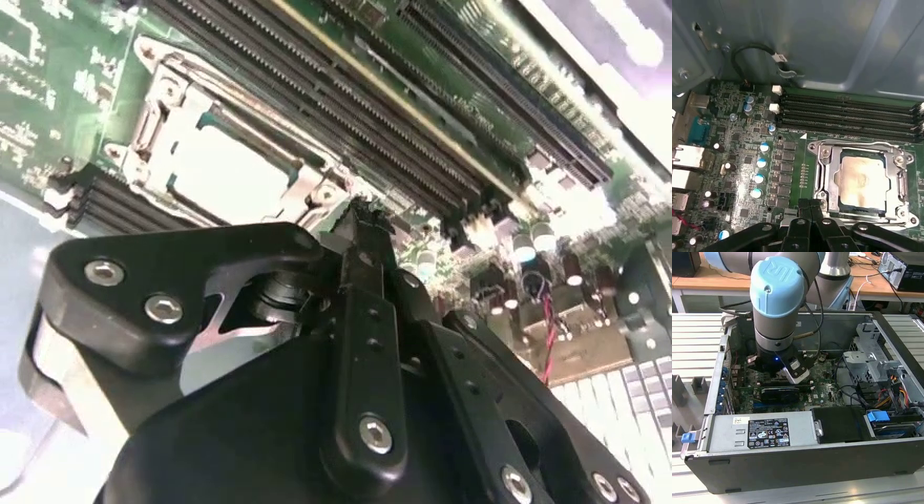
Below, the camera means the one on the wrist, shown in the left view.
hey which is further back, the cpu at pixel x=225, y=170 or pixel x=363, y=349 cpu at pixel x=225, y=170
hey which is further back, pixel x=440, y=305 or pixel x=155, y=182 pixel x=440, y=305
hey which is further back, pixel x=26, y=258 or pixel x=306, y=185 pixel x=26, y=258
How far off is pixel x=101, y=144 from whoever took this picture (centimeters)? Number only. 18.0
Pixel x=318, y=215 is how far from the camera (centimeters)? Number only. 17.9
how far is it pixel x=26, y=258 to the cpu at pixel x=225, y=170
Answer in centimeters. Number only. 11.7
